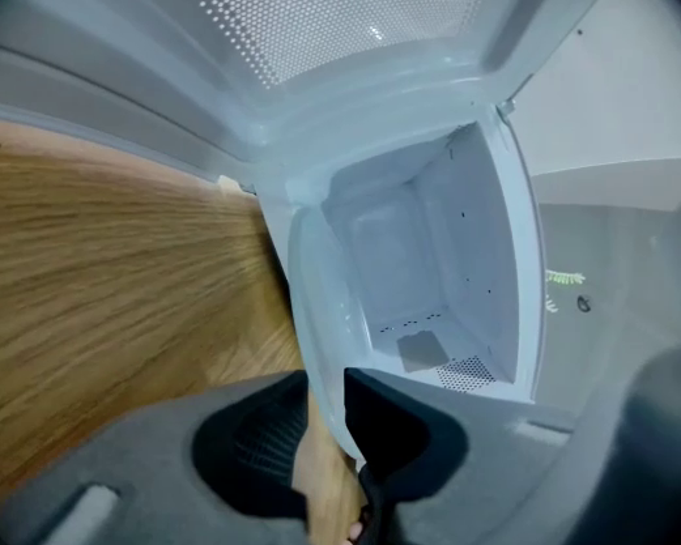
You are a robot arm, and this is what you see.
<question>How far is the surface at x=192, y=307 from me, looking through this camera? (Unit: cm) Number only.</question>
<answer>8.5</answer>
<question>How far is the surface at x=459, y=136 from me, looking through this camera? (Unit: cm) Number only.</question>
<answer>15.2</answer>
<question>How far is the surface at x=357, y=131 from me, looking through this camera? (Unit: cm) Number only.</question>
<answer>12.2</answer>
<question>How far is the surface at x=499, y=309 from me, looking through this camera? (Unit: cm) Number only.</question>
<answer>19.9</answer>
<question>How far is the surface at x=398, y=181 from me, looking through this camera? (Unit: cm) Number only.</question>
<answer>33.1</answer>
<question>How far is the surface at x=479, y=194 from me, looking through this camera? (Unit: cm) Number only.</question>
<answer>17.1</answer>
